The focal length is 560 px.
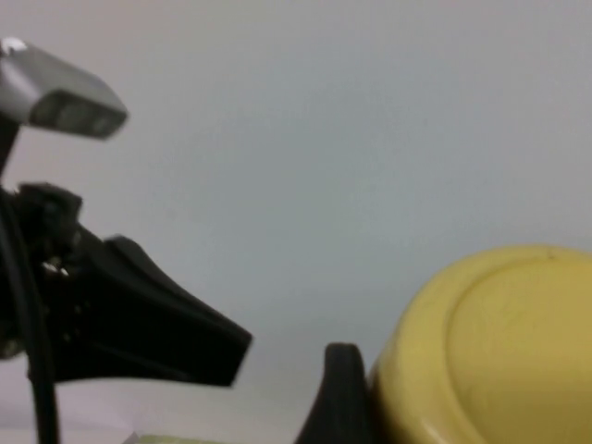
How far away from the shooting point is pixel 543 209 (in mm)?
400

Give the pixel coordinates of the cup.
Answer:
(490, 351)

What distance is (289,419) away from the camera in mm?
639

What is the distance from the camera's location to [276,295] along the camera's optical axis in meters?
0.563

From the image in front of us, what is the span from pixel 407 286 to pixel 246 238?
162mm

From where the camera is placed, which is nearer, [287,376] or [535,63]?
[535,63]

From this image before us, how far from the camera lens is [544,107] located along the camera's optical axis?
1.219ft

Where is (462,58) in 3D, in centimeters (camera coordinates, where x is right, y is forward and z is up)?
(11.8, 38.2, 11.6)

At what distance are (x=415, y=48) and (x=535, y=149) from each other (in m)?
0.108

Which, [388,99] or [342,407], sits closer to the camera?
[342,407]

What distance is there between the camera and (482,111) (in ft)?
1.282

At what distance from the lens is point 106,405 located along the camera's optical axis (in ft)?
2.866

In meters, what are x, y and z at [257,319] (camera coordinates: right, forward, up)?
(-0.033, 0.589, -0.096)

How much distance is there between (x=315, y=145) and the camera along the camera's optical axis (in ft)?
1.517

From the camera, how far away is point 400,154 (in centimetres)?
43.2

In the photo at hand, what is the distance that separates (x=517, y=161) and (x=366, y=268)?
0.158 meters

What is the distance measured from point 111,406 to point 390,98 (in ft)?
2.249

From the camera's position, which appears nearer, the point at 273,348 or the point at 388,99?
the point at 388,99
